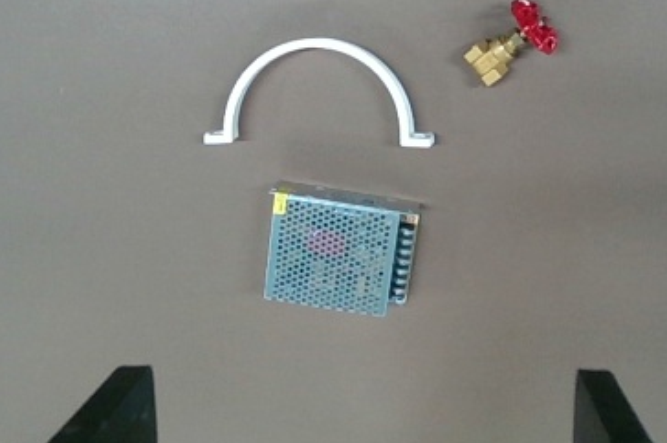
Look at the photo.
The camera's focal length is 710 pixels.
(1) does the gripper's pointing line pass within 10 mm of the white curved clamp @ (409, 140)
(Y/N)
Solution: N.
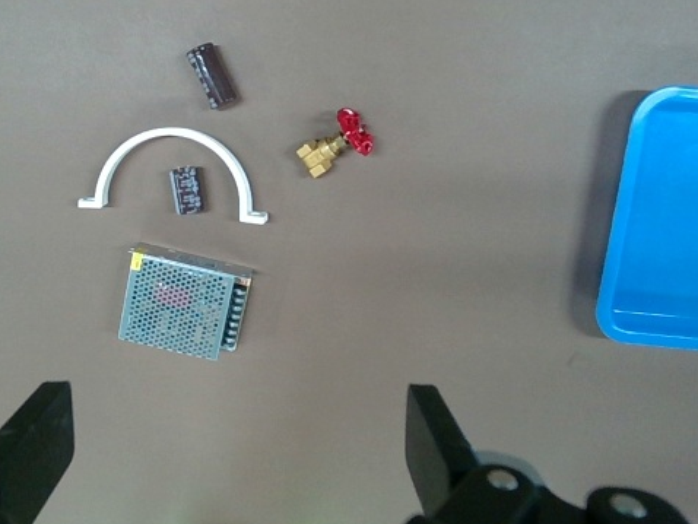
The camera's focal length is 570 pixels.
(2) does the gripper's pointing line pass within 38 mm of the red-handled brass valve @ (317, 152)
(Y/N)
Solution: N.
